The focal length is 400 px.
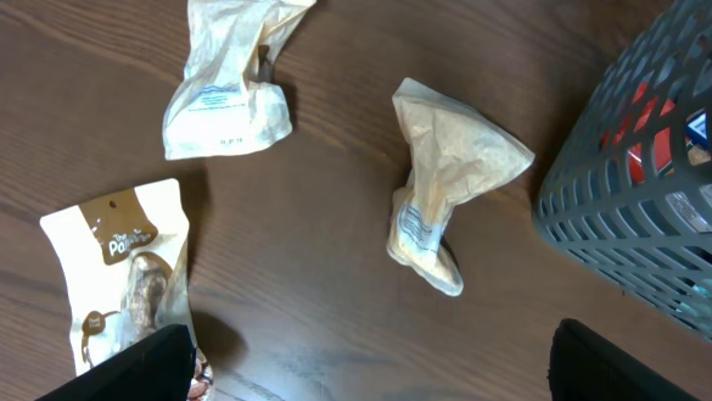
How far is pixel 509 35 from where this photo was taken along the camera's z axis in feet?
1.49

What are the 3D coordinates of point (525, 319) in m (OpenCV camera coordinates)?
(0.169, 0.119, 0.395)

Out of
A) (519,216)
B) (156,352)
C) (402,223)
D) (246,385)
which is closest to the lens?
(156,352)

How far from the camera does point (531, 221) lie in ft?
1.36

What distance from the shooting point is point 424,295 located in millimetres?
395

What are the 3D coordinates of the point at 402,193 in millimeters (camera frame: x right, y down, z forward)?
(45, -7, 392)

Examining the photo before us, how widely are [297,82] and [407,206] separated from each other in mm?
193

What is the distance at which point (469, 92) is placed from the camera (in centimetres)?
43.9

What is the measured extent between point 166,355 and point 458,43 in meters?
0.45

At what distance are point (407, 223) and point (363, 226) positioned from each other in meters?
0.07

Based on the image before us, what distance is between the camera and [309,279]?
0.39m

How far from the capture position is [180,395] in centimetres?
8.8

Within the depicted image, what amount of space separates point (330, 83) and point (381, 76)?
0.06 m

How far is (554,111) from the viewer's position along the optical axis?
439mm

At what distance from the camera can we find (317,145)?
419 millimetres

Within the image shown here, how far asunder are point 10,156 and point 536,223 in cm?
54.9

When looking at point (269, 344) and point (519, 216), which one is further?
point (519, 216)

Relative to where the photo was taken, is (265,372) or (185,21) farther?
(185,21)

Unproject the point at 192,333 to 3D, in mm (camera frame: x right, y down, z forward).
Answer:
(-158, 128, 375)

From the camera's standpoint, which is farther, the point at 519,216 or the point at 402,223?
the point at 519,216

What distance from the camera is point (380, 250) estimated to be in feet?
1.32

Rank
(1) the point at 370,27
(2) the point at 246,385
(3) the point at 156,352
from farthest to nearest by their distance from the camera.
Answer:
(1) the point at 370,27
(2) the point at 246,385
(3) the point at 156,352

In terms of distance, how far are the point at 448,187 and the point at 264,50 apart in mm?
230
